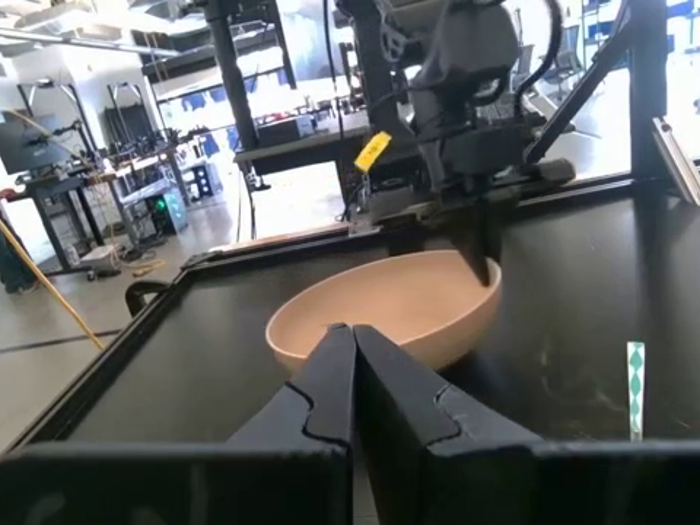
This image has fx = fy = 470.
**Question:** Depth to point 690,223, please. Tell me briefly.
**Answer:** Roughly 0.58 m from the viewpoint.

**Question:** Taking depth into account, what's the distance between point 690,223 and point 632,28? Answer in a sentence.
**Answer:** It comes to 0.28 m.

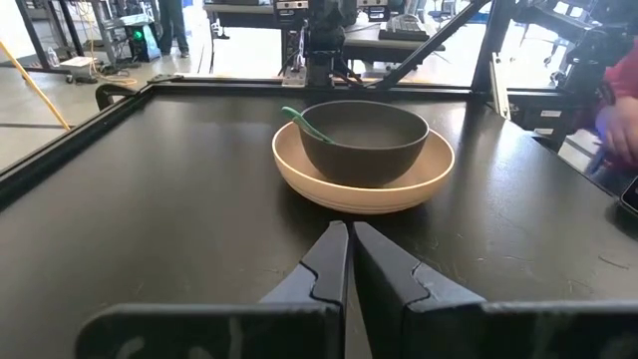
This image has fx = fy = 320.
**Question:** Depth to point 94,53, please. Tell me briefly.
**Answer:** Roughly 4.45 m from the viewpoint.

**Question:** Taking depth into account, what's the distance between point 76,220 and point 608,269? Answer in a sentence.
**Answer:** It comes to 0.53 m.

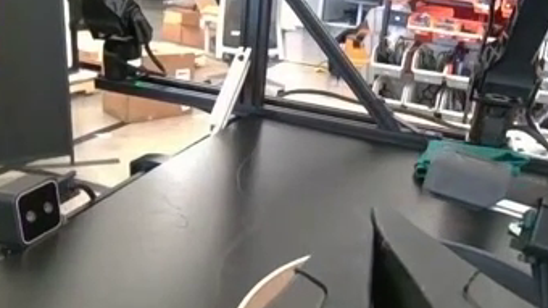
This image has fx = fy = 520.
**Question:** Depth to point 442,47, please. Tell me briefly.
**Answer:** Roughly 2.16 m from the viewpoint.

**Question:** Taking depth into account, what's the distance between point 68,223 and point 442,47? Answer in a sentence.
**Answer:** It comes to 1.98 m.

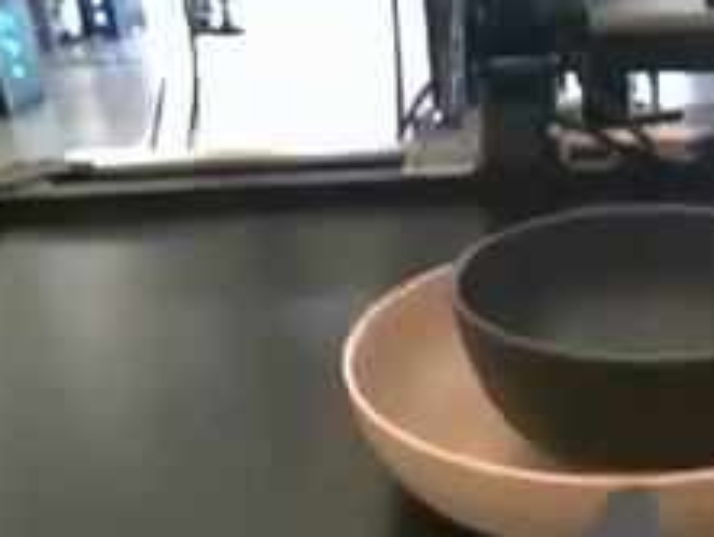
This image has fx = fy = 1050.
**Question:** Depth to point 247,166, please. Tell me briefly.
**Answer:** Roughly 0.85 m from the viewpoint.

**Question:** Taking depth into account, what's the distance between point 576,325 and point 208,328? Answer in a sentence.
**Answer:** It comes to 0.23 m.

